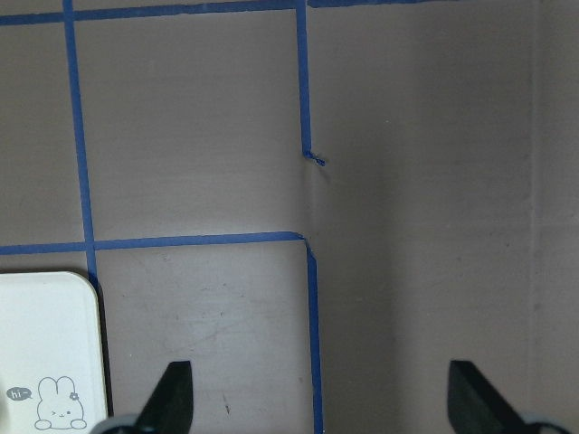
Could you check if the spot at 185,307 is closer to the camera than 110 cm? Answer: yes
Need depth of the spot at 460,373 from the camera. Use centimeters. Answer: Somewhere near 13.6 cm.
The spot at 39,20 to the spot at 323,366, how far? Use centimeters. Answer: 47.5 cm or so.
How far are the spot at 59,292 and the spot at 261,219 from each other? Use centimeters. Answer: My estimate is 23.5 cm.
